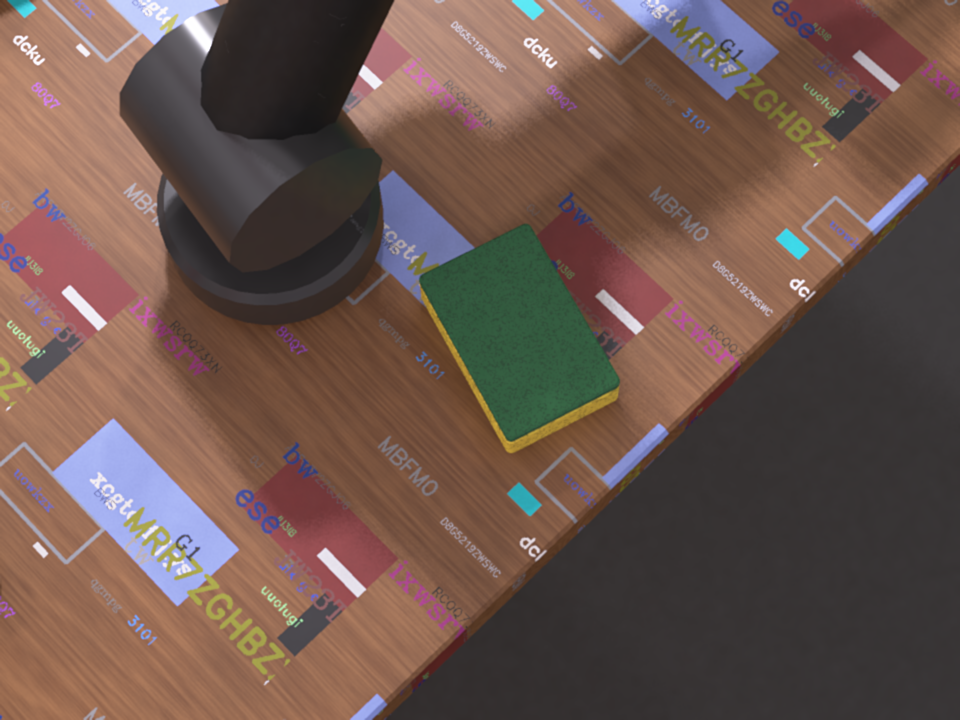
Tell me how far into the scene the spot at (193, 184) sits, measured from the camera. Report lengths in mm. 867mm
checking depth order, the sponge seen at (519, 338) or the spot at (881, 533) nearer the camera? the sponge seen at (519, 338)
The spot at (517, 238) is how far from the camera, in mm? 958mm
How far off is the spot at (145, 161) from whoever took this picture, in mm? 1002mm
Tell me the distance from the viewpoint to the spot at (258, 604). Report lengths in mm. 930mm
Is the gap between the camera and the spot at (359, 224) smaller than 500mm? no
